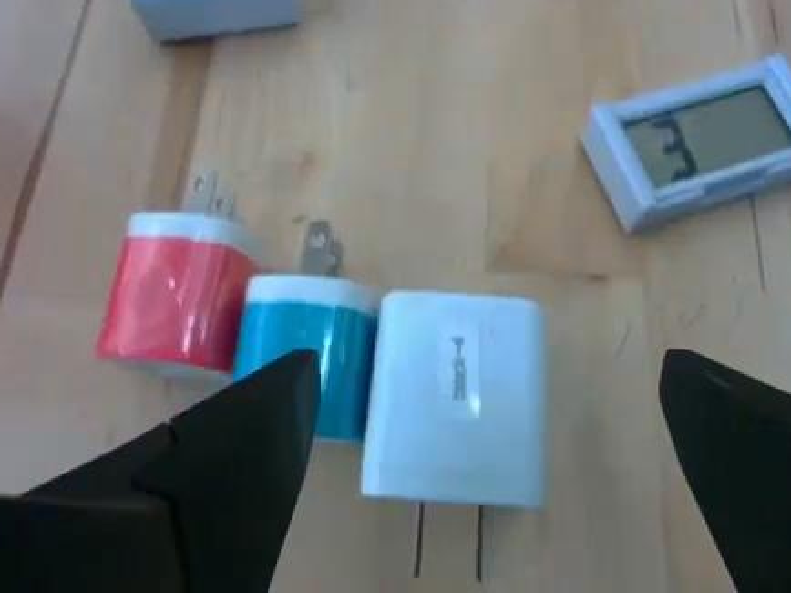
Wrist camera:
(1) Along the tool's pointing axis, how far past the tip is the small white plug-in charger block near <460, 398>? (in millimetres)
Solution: 9
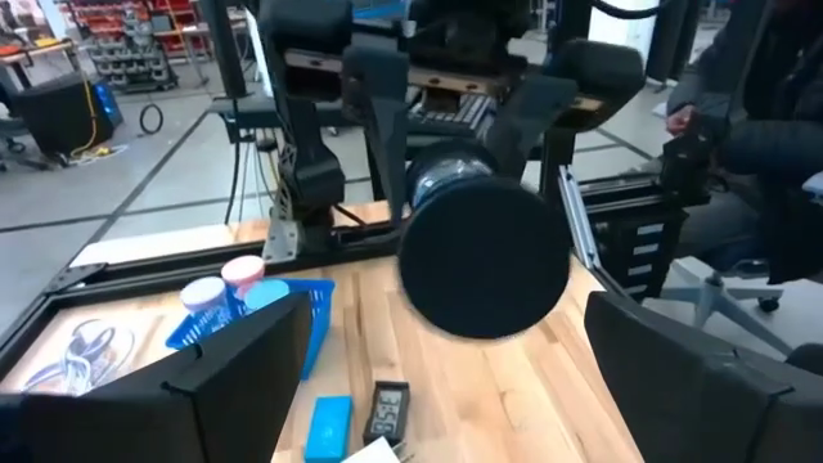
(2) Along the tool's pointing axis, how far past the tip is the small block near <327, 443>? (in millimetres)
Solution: 182
